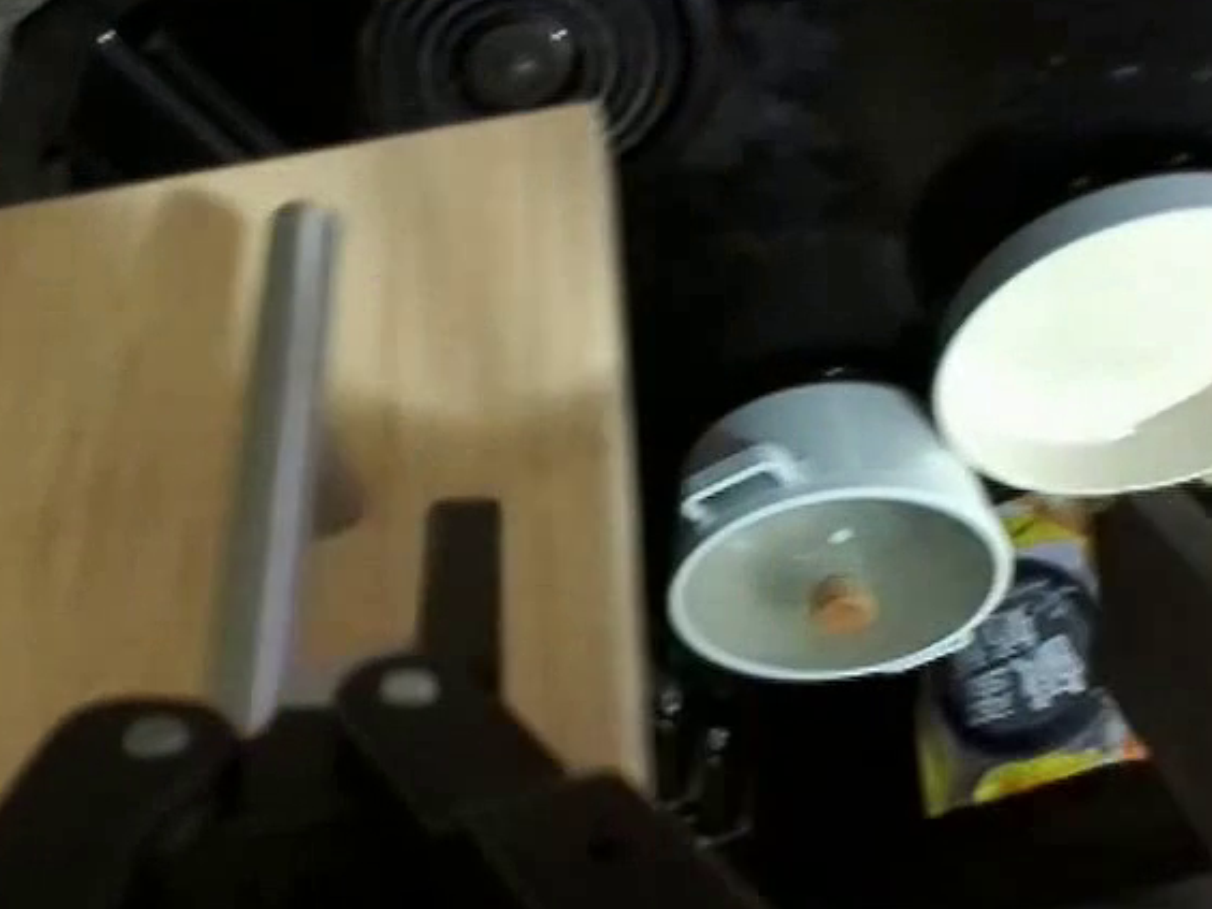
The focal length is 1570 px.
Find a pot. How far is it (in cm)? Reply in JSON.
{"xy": [847, 557], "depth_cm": 119.5}
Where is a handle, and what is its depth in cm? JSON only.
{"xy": [761, 460], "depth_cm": 114.1}
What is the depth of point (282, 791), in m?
0.118
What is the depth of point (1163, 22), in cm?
94.2
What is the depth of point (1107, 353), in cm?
113.5
